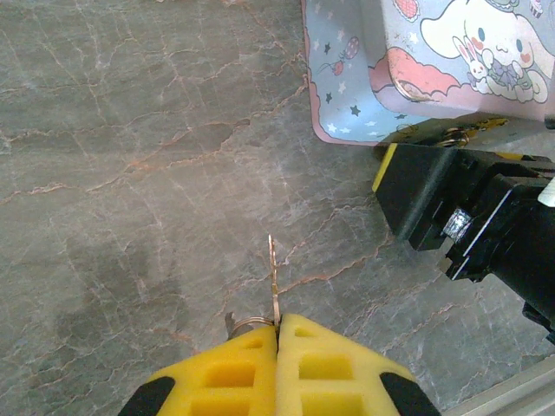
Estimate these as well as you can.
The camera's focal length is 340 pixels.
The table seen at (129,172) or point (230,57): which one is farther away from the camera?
Probably point (230,57).

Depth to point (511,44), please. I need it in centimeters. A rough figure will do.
Close to 20 centimeters.

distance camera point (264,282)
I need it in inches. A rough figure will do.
The camera is 8 inches from point (264,282).

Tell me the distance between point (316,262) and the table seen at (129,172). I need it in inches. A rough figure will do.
Around 5 inches, point to point.

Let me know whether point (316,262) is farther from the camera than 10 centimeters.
yes

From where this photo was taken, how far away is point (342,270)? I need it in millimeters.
Close to 219 millimeters.

